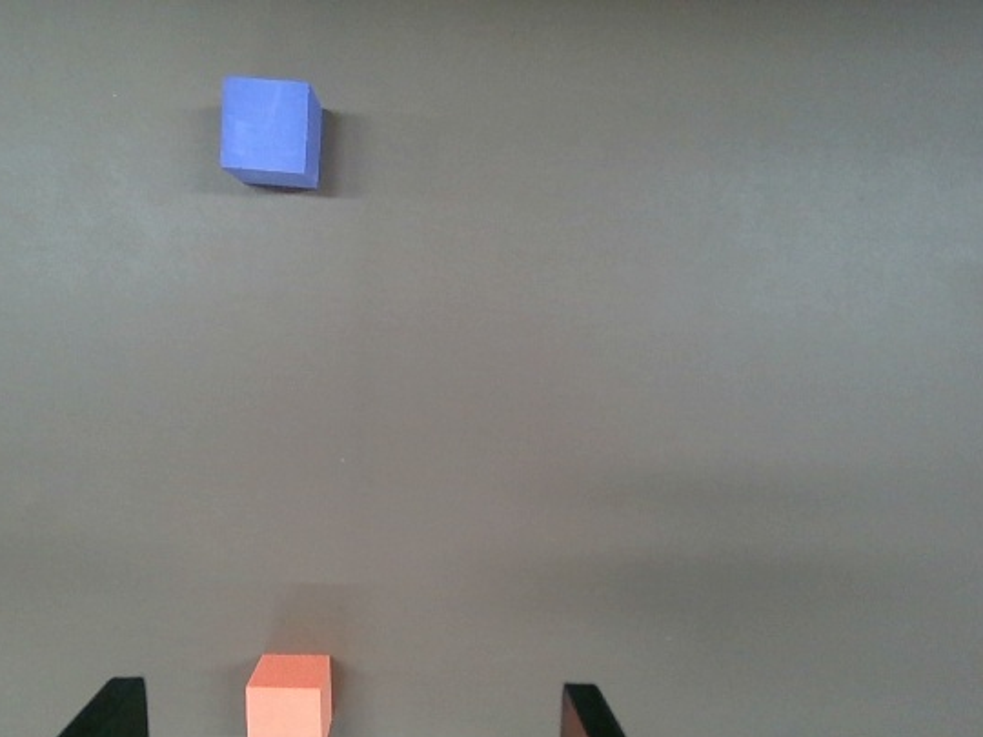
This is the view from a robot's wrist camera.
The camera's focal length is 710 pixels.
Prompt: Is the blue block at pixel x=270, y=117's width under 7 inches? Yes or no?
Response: Yes

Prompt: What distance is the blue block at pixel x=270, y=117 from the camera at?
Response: I'd estimate 19.0 inches.

